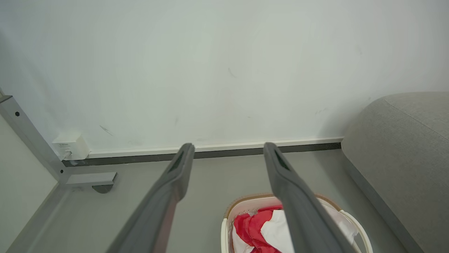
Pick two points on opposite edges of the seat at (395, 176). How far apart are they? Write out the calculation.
Real size ≈ 40.8 cm
Edge pixels: (395, 94), (395, 234)
Size in pixels = 234 − 94 = 140 px
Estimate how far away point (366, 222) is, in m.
0.529
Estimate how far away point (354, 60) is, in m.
0.564
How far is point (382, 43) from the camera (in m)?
0.536
